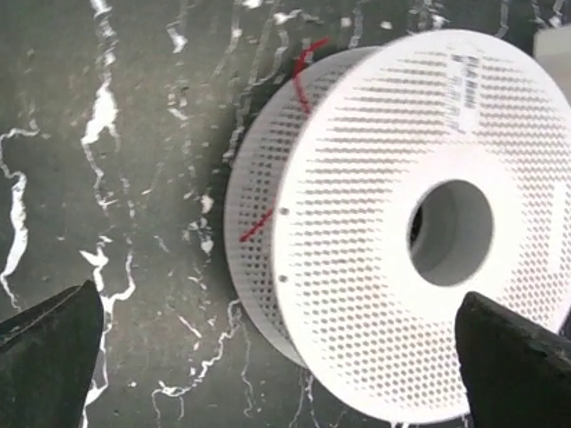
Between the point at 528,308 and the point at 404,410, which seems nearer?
the point at 404,410

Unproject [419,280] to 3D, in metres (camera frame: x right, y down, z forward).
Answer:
(0.066, 0.033, 0.294)

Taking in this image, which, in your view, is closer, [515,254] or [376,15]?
[515,254]

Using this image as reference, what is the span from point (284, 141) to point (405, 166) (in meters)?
0.063

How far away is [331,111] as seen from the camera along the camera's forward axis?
0.262 metres

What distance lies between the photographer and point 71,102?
0.281m

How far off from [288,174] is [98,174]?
97mm

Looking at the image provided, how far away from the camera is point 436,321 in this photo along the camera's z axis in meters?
0.302

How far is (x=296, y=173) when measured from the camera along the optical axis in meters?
0.258

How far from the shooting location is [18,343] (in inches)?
4.05

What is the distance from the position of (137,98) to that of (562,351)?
0.241 metres

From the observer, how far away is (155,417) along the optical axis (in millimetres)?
317

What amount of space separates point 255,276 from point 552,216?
6.51 inches

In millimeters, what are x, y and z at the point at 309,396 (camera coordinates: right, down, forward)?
(14, 109, 355)

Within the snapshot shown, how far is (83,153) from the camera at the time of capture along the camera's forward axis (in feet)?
0.938

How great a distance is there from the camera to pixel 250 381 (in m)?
0.338

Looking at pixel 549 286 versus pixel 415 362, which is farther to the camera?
pixel 549 286
